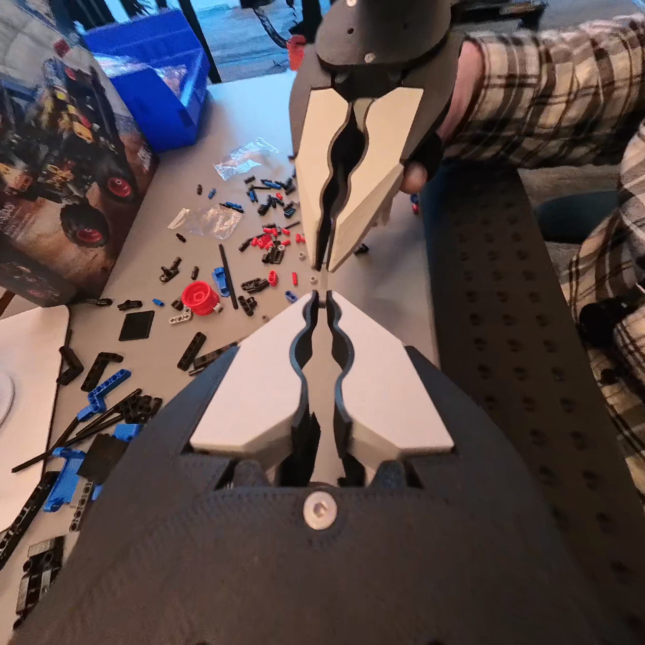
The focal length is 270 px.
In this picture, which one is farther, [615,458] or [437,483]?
[615,458]

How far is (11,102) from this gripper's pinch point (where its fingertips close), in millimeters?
334

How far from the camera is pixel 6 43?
233 millimetres

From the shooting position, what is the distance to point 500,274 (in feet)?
0.758

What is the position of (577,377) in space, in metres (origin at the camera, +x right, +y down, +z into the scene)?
(0.176, 0.038, 0.187)

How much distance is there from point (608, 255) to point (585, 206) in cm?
22.5

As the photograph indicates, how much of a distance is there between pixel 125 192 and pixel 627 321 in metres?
0.515

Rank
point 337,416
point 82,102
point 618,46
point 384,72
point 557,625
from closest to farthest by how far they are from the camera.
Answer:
point 557,625
point 337,416
point 384,72
point 618,46
point 82,102

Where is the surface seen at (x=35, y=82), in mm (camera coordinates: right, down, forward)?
(-270, -226, 255)

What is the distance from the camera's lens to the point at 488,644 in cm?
3.6

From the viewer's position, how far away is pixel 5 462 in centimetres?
24.0

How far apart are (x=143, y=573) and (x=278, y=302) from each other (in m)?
0.243

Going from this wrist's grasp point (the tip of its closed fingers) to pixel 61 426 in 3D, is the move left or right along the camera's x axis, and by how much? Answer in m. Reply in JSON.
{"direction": "left", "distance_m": 0.242}

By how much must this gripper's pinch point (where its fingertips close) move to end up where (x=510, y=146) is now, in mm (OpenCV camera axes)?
(174, -147, 99)

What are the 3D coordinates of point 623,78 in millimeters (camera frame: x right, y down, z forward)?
(244, -197, 219)

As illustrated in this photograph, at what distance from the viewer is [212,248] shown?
0.325m

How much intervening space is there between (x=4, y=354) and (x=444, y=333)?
0.454m

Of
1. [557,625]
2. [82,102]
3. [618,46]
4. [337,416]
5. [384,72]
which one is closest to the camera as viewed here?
[557,625]

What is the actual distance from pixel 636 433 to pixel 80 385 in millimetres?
457

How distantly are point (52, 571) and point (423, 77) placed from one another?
399 mm

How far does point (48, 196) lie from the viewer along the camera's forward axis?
0.866 feet

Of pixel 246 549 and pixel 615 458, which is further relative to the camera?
pixel 615 458

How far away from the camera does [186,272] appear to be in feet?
1.030

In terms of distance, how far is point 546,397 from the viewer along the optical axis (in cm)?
18.4

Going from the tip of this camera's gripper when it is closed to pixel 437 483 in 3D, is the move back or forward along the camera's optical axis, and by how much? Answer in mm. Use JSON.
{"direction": "back", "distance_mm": 95}

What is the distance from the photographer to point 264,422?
0.069 m

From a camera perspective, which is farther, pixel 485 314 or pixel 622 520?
pixel 485 314
